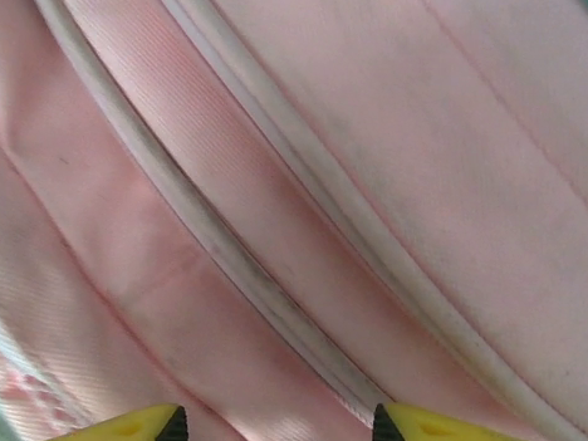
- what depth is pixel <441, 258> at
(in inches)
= 3.5
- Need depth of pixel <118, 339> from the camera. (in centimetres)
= 10.2
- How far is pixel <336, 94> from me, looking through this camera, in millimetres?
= 90
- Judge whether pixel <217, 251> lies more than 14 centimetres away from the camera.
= Nope
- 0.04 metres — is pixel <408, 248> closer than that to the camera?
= Nope
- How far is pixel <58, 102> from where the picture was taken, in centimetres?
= 10.6
